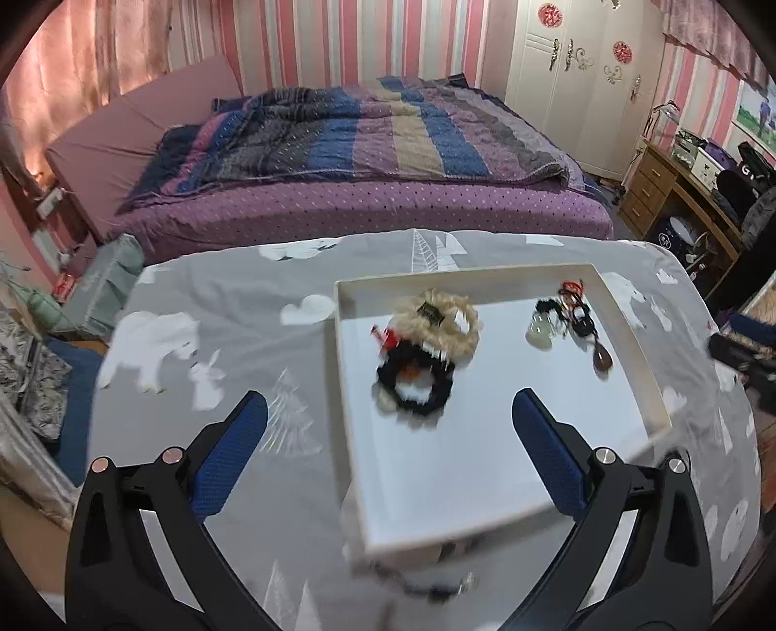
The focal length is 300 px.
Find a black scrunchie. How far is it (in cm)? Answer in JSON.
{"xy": [405, 353], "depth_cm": 25.8}
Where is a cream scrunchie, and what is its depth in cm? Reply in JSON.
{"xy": [408, 323], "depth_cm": 27.9}
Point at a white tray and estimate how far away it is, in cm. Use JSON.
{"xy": [461, 476], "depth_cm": 21.4}
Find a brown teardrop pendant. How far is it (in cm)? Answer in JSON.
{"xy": [602, 360], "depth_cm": 27.0}
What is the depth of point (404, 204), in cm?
92.8
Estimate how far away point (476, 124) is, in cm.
124.5
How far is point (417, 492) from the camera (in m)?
0.21
